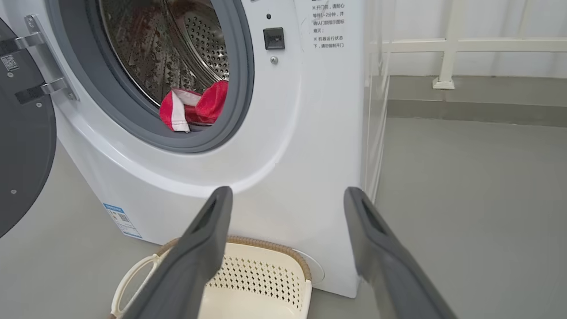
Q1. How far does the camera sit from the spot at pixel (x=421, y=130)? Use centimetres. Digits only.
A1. 91

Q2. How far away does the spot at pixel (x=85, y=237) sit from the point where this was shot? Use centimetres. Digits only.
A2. 74

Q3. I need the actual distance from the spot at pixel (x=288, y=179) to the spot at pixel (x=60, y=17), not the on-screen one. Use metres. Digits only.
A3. 0.41

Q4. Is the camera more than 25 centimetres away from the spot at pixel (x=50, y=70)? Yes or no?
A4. yes

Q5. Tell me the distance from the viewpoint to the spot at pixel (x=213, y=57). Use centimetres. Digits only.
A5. 68

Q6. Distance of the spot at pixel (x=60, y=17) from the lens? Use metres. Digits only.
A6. 0.39

